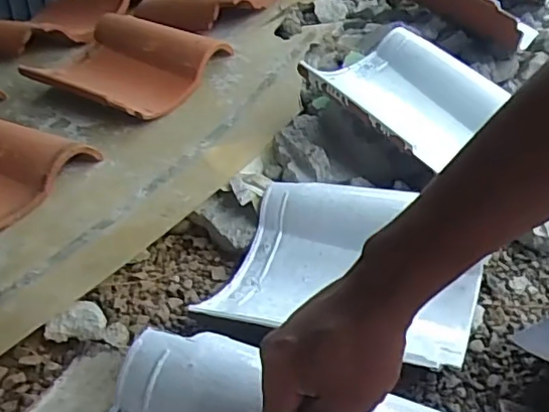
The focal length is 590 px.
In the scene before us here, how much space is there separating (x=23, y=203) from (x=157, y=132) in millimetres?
288

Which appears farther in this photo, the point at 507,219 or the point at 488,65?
the point at 488,65

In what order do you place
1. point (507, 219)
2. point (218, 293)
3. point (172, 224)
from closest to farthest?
point (507, 219), point (218, 293), point (172, 224)

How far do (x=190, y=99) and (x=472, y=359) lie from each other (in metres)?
0.730

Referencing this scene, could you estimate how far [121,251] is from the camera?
83.4 centimetres

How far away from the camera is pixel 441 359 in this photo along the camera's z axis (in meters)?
0.639

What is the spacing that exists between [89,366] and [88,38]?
3.281 ft

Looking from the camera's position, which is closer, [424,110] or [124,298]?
[124,298]

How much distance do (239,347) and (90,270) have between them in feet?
1.149

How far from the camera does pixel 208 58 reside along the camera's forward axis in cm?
123.8

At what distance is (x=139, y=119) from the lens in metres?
1.135

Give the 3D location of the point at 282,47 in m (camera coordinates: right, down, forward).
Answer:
(0.018, -0.348, 1.299)

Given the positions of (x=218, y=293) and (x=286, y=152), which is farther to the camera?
(x=286, y=152)

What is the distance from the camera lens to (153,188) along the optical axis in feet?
3.156

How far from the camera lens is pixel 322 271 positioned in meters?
0.800

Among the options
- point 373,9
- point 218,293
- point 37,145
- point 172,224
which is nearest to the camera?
point 218,293

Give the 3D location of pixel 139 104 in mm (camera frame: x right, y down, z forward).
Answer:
(-257, -194, 1122)

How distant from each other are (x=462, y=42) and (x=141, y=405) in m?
1.112

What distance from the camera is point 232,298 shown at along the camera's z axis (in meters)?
0.780

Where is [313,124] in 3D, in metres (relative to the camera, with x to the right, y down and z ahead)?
(0.073, -0.152, 1.097)

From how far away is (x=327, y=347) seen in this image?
1.154 feet

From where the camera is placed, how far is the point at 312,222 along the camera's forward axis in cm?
84.9

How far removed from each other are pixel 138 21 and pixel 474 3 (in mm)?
725
